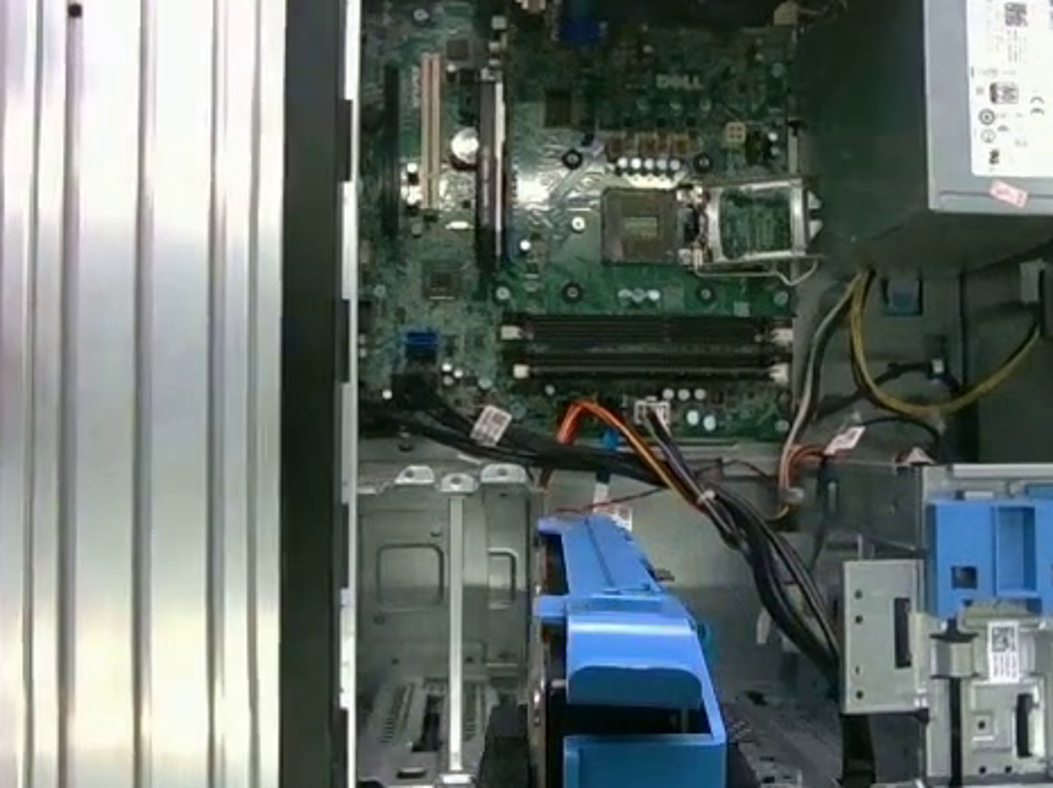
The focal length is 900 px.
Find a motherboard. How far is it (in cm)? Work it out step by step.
Position in the image: (585, 198)
Opposite edges: (561, 412), (591, 35)
Apparent span = √((591 − 561)² + (412 − 35)²) = 378 px
True span ≈ 21.4 cm
Depth = focal length × true span ÷ apparent span = 900 × 21.4 ÷ 378 = 51.0 cm
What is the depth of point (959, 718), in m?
0.358
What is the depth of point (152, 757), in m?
0.484
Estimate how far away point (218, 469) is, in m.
0.496
